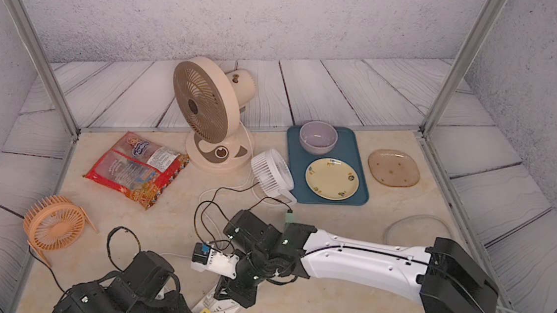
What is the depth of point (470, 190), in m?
1.070
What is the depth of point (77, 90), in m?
1.155
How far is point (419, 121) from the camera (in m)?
1.261
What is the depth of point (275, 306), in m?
0.864
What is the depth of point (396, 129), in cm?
125.2
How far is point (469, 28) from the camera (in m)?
0.997
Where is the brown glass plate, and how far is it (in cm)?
(392, 168), 112.9 cm
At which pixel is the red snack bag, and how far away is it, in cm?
(141, 169), 107.3 cm
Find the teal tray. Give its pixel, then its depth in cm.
(338, 176), 109.5 cm
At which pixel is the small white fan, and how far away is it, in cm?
(272, 171), 96.7 cm
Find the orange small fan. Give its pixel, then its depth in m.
(54, 222), 0.891 m
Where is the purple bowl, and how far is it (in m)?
(317, 137), 1.167 m
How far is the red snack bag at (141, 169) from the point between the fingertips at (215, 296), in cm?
44.7
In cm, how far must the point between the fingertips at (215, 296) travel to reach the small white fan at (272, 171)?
34.5
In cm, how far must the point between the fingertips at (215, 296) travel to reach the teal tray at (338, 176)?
52.4
